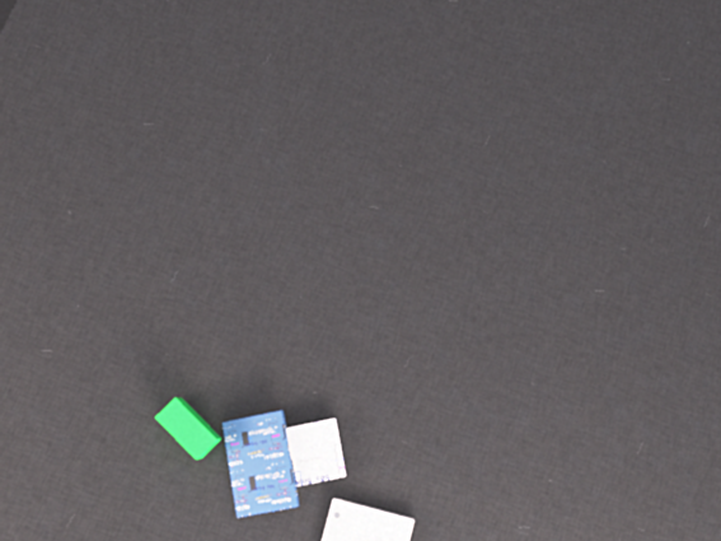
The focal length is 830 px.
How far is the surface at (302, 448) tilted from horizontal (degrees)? 0 deg.
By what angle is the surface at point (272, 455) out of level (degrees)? 16 deg.
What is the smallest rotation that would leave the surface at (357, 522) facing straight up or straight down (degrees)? 0 deg.
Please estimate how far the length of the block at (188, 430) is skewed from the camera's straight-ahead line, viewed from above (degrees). 50 deg.
